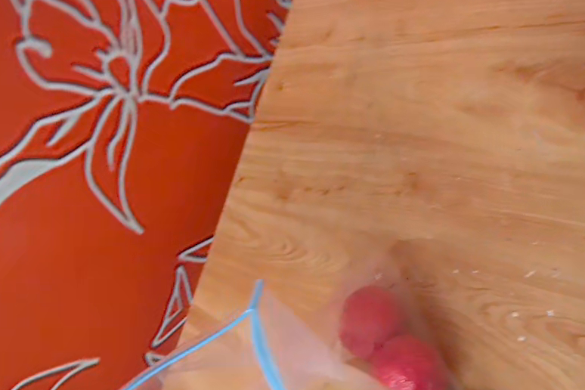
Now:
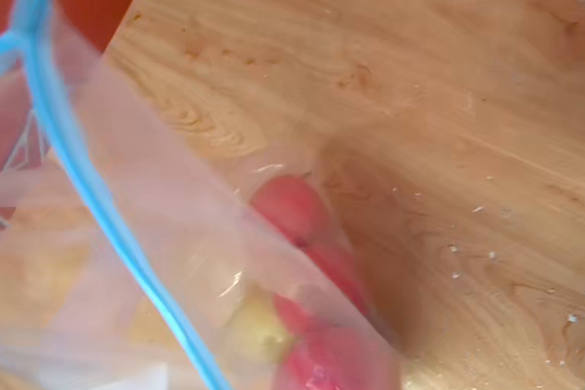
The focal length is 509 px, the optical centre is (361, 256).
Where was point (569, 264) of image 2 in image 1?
out of view
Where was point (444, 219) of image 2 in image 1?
[502, 289]
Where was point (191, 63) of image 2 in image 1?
[283, 205]
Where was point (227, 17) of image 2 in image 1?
[305, 161]
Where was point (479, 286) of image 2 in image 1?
[544, 344]
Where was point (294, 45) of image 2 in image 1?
[357, 171]
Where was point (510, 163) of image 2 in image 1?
[551, 226]
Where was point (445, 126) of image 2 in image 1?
[489, 207]
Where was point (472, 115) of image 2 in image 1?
[509, 192]
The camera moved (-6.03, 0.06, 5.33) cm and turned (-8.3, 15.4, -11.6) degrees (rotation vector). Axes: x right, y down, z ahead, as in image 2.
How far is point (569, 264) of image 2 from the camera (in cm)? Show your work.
In image 1: out of view, so can't triangulate
Depth ≈ 33.5 cm
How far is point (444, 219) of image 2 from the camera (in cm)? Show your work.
In image 1: (502, 289)
Lens distortion: small
With the camera's turn undone = (502, 289) rotated by (8.3, -15.4, 11.6) degrees = (361, 228)
Parallax in x = 361 - 444 = -83 px
Pixels from centre = 361 - 361 = 0 px
Depth = (focal length × move right - pixels from centre × move ahead) / parallax = (509 × (-6.03) - 0 × 5.33) / (-83) = (-3069.27 - 0) / (-83) = -3069.27 / (-83) = 37.0 cm
